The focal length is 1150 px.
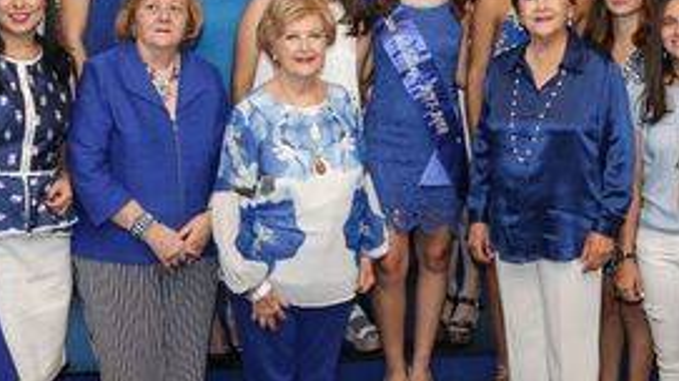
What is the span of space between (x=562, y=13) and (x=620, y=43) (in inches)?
14.8

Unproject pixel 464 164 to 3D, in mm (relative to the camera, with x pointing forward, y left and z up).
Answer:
(3606, -395, 84)

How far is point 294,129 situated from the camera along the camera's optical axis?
3.13 meters

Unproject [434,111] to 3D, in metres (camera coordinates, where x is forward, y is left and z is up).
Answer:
(3.47, -0.29, 0.24)

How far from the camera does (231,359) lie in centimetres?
397

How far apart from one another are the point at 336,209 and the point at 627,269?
0.95 m

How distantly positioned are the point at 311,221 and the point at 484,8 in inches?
38.0

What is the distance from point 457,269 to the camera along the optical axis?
4.18 meters

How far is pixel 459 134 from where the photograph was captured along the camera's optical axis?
3552mm

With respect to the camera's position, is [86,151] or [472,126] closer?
[86,151]

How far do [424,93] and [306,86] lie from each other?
0.44m

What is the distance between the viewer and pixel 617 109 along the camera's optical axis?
329 cm

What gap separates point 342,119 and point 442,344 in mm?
1204

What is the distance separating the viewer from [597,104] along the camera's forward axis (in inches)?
129

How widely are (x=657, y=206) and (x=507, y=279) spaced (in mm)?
497

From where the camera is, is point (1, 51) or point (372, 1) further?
point (372, 1)

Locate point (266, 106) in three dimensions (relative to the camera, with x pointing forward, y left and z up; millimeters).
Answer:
(3126, 198, 230)

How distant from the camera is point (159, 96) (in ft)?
10.2

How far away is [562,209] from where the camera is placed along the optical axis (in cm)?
329

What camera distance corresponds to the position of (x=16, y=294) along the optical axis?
300 centimetres

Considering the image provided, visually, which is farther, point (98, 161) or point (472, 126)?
point (472, 126)
